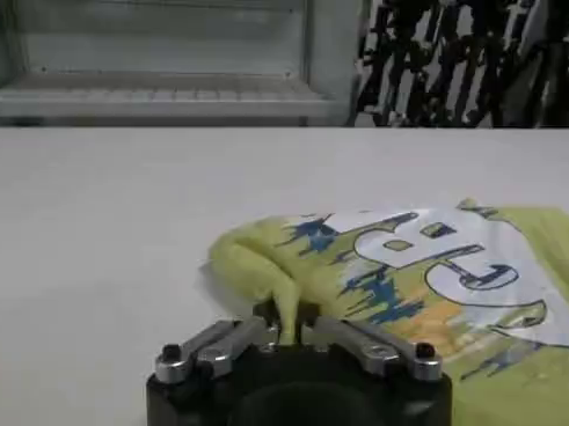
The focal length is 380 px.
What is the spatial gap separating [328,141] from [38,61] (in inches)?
44.35

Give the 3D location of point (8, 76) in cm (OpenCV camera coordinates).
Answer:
(-73.8, -36.5, 97.8)

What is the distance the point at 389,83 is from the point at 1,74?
108.9 centimetres

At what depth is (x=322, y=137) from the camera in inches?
19.11

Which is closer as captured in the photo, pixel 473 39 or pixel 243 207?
pixel 243 207

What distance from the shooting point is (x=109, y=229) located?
0.278 m

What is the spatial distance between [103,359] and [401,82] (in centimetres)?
114.7

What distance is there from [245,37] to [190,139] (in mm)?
948

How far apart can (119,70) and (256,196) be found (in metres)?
1.088

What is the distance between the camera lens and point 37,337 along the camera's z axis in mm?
188

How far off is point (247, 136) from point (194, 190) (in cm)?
15.7

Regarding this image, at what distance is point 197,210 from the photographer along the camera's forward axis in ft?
1.016

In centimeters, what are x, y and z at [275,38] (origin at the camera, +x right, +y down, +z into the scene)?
(-3.3, -58.2, 128.0)

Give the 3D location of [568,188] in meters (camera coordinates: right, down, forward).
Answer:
(0.284, -0.025, 0.397)

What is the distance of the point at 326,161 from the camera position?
0.418 metres

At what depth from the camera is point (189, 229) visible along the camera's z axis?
0.285 m

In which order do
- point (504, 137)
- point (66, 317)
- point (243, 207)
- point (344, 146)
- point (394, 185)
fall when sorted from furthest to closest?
point (504, 137), point (344, 146), point (394, 185), point (243, 207), point (66, 317)

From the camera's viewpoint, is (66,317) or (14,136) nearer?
(66,317)

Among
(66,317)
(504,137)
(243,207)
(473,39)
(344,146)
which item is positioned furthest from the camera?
(473,39)

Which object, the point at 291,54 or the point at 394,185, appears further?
the point at 291,54

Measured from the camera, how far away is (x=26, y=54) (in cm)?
112.6

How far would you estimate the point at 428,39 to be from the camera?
1100 mm

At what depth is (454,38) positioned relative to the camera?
1143mm
